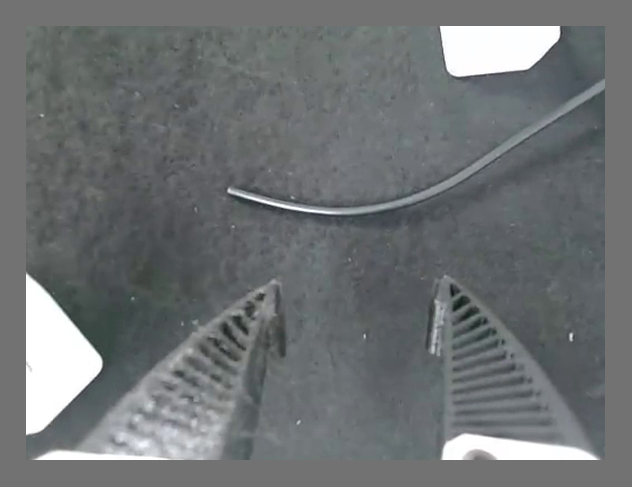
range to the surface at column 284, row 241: 15.8 cm.
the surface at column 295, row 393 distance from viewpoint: 15.2 cm.
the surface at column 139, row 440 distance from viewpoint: 8.3 cm.
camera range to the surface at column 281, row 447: 15.1 cm.
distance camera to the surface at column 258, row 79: 16.5 cm.
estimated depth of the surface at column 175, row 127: 16.6 cm.
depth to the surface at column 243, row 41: 16.7 cm.
